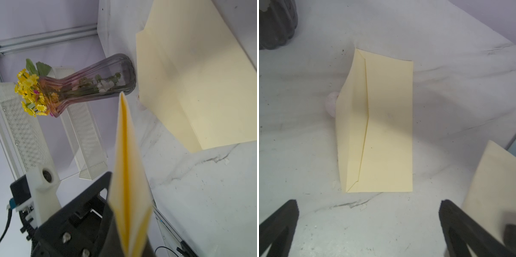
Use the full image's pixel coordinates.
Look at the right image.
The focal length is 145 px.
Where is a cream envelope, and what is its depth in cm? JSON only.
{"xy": [388, 124], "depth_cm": 24.9}
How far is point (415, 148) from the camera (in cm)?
25.7
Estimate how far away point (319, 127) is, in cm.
21.8
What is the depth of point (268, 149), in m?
0.198
